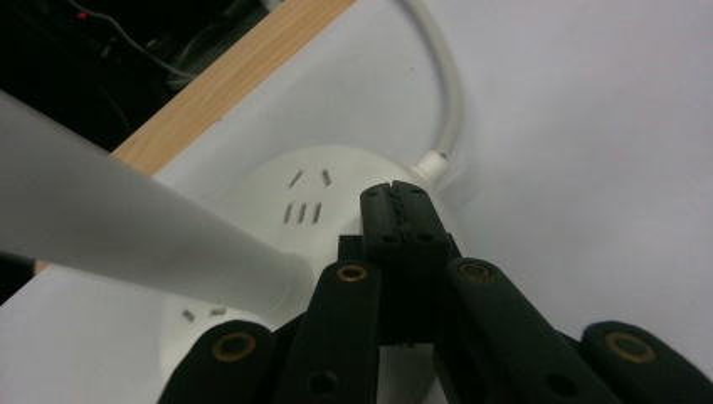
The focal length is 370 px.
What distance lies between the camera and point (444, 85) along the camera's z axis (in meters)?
0.167

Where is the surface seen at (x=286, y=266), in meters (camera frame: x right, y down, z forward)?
(-0.022, 0.020, 0.115)

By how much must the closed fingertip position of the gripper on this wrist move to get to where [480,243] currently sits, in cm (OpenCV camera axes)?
(3.5, 0.7, 1.9)

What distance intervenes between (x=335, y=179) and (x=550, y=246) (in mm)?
77

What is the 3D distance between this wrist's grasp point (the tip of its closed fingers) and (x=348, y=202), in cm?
1.9

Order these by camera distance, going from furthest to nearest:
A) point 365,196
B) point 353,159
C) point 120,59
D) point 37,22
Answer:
1. point 120,59
2. point 37,22
3. point 353,159
4. point 365,196

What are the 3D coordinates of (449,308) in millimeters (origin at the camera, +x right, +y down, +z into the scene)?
(18, 20, 70)

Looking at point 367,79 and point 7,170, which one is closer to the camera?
point 7,170

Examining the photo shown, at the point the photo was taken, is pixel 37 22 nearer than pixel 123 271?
No

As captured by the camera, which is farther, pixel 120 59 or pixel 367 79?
pixel 120 59

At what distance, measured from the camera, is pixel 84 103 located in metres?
1.088

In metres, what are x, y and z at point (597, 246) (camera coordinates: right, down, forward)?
(0.078, 0.014, 0.117)

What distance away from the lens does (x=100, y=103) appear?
44.69 inches

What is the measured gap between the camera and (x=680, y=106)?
4.86 inches

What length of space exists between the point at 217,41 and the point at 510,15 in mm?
1508

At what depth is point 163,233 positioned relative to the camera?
7.6cm

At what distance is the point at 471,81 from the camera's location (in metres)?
0.163

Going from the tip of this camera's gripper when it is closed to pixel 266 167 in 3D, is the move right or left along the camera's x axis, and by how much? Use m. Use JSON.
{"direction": "left", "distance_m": 0.047}

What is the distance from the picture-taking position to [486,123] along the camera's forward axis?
151mm

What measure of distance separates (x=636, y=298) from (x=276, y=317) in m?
0.108

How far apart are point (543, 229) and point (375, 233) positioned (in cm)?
7.5

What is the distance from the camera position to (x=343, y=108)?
189 millimetres

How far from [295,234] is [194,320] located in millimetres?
42

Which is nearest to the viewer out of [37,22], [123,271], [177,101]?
[123,271]

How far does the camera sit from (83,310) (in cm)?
21.4

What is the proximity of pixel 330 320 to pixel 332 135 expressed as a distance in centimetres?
13.8

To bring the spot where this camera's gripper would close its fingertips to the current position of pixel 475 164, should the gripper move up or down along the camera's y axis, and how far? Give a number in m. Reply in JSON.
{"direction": "up", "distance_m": 0.023}
